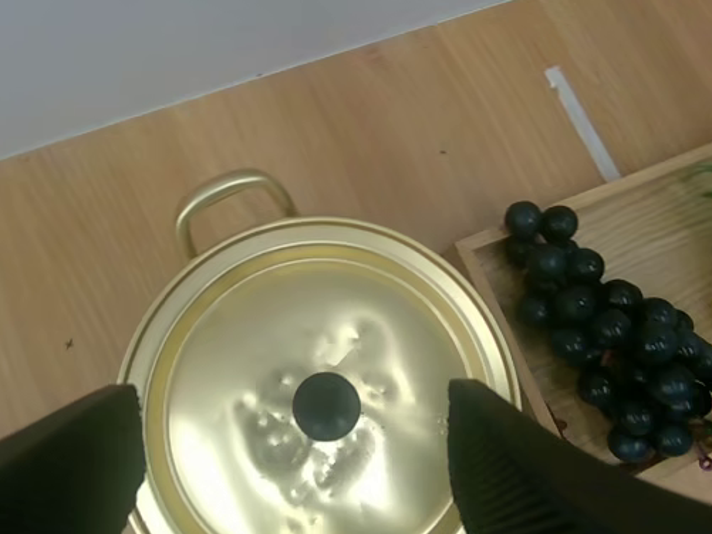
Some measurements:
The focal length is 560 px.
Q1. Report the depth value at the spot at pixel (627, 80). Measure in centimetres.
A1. 38.4cm

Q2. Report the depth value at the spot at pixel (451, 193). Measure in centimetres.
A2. 34.6cm

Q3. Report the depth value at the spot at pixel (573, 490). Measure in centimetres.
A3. 6.9cm

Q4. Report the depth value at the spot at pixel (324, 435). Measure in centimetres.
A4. 20.5cm

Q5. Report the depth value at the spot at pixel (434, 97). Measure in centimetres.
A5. 36.3cm

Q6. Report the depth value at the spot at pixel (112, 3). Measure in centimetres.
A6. 25.1cm

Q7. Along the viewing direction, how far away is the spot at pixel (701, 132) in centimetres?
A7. 38.0cm

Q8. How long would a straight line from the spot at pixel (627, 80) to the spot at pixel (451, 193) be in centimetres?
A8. 16.0cm

